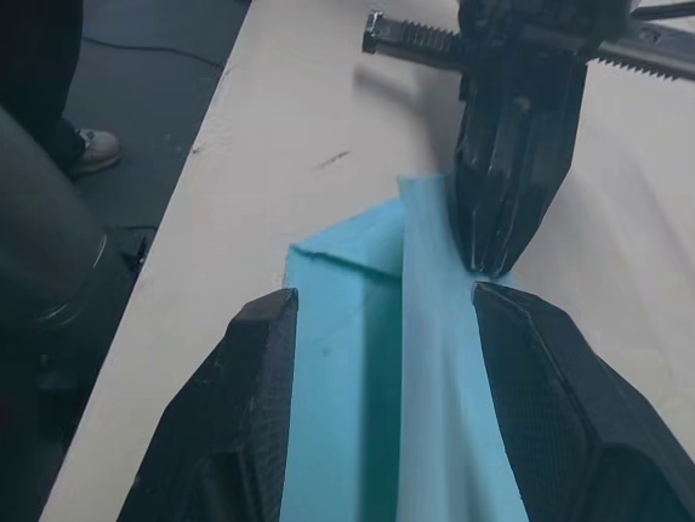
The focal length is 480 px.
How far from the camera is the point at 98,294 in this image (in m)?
0.35

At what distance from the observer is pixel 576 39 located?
5.40 inches

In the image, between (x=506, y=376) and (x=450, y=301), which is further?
(x=450, y=301)

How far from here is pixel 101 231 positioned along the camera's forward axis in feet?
1.13

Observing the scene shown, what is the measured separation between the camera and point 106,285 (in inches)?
13.82

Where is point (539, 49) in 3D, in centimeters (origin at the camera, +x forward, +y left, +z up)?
(14.5, -5.9, 6.6)

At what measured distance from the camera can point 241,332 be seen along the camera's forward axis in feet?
0.25

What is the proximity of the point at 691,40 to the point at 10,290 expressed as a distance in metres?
0.36

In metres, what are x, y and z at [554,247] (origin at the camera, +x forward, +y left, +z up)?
(0.177, -0.078, 0.005)

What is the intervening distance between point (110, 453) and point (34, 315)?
0.28 m

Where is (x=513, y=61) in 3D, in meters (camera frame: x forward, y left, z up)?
(0.146, -0.052, 0.062)

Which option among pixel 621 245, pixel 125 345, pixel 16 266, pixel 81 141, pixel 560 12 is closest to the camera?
pixel 125 345

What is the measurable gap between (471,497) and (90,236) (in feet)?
1.01

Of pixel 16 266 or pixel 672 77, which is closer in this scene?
pixel 672 77

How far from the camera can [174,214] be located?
0.13 m

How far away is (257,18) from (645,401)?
189 millimetres

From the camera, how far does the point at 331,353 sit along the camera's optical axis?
0.403ft

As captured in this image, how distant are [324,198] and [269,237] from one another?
2.4 centimetres

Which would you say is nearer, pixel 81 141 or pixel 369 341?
pixel 369 341

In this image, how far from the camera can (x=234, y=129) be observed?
153 mm

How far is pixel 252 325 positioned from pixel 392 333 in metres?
0.06

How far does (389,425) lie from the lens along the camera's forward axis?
117 mm

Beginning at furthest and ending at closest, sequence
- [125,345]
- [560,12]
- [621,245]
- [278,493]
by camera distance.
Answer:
[621,245], [560,12], [125,345], [278,493]
